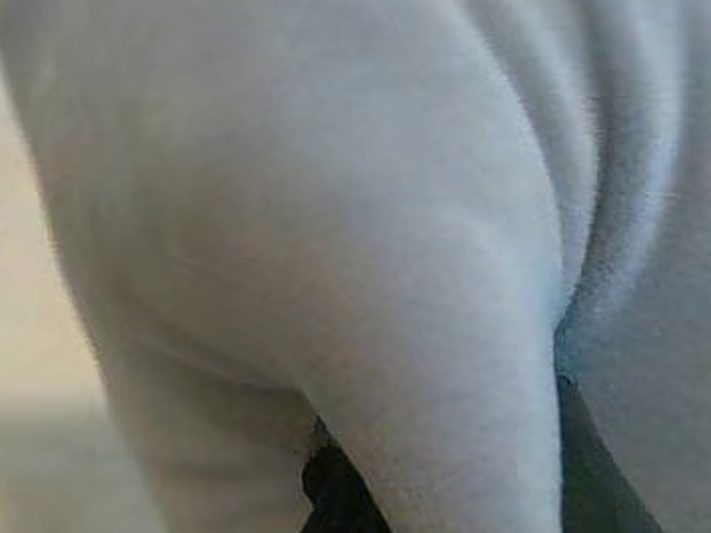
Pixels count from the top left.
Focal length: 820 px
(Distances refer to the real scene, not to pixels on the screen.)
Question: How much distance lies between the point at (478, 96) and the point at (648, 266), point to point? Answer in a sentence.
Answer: The real-world distance between the point at (478, 96) and the point at (648, 266) is approximately 3.6 cm.

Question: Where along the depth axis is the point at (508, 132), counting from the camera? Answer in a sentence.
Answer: The distance between the lens and the point at (508, 132) is 7.7 cm.

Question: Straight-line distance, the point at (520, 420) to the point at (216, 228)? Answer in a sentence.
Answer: The distance of the point at (520, 420) from the point at (216, 228) is about 3.1 cm.

